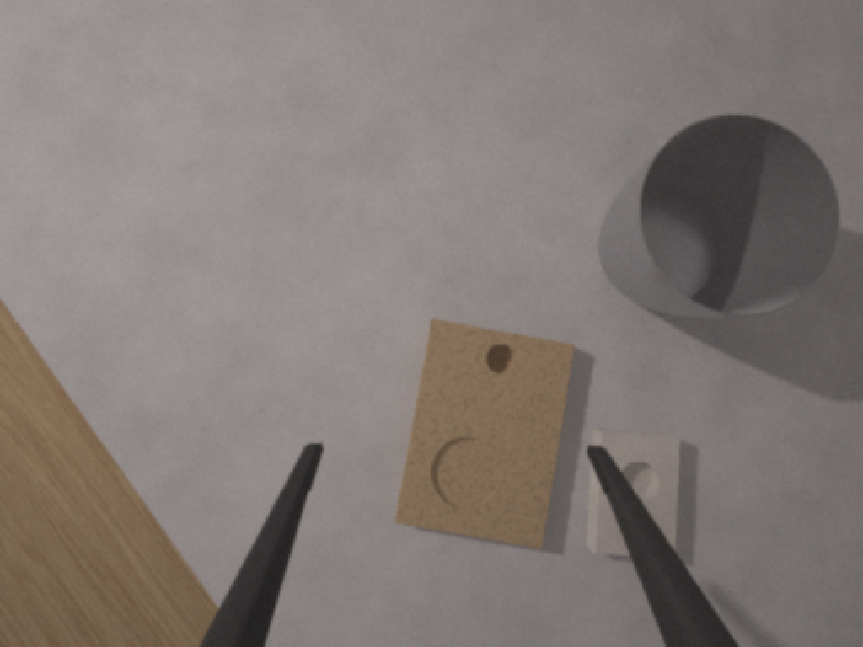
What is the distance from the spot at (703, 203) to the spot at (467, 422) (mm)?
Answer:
252
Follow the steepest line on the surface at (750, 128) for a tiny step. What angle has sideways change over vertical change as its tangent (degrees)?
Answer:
1
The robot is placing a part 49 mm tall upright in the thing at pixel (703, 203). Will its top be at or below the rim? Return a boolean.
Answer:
true
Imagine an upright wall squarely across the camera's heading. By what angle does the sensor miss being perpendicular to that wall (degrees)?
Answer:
3
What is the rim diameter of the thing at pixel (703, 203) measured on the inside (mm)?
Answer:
119
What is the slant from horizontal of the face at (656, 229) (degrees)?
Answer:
0
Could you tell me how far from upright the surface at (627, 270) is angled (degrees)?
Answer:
6
